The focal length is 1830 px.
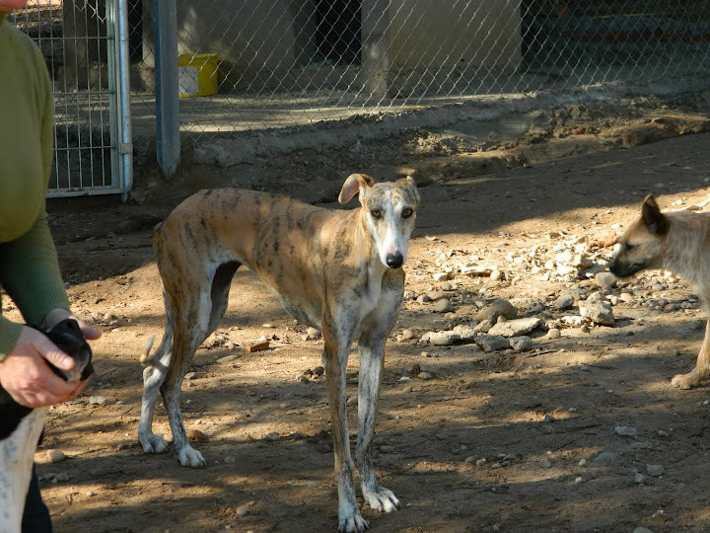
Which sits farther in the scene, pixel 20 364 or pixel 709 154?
pixel 709 154

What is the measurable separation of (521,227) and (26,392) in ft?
38.7

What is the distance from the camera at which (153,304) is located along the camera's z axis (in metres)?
13.2

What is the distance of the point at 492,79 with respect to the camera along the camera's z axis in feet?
68.2

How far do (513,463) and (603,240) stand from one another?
599cm

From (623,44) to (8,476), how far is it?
19370 millimetres

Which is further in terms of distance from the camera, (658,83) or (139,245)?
(658,83)

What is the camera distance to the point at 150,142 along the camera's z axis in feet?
56.3

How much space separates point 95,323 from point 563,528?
589 cm

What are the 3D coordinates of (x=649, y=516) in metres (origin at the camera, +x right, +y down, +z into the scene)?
(1.21, 1.03, 7.54)

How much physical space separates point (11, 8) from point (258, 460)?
205 inches

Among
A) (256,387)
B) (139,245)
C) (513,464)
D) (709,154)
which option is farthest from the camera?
(709,154)

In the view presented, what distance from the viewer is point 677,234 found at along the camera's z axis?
1075cm

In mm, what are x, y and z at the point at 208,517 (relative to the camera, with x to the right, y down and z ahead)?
(-636, 1089, 7937)

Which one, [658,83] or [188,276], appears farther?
[658,83]

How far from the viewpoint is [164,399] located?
30.3 ft

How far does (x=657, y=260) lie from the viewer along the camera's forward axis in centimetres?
1083

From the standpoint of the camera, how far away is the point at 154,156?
17000 millimetres

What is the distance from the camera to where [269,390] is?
10453 mm

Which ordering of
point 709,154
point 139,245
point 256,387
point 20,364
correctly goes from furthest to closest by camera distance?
point 709,154 → point 139,245 → point 256,387 → point 20,364

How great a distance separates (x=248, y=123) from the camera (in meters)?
18.1

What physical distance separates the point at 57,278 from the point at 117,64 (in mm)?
11459

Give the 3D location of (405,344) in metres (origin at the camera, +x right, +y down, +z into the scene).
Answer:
(0.32, 0.50, 11.59)
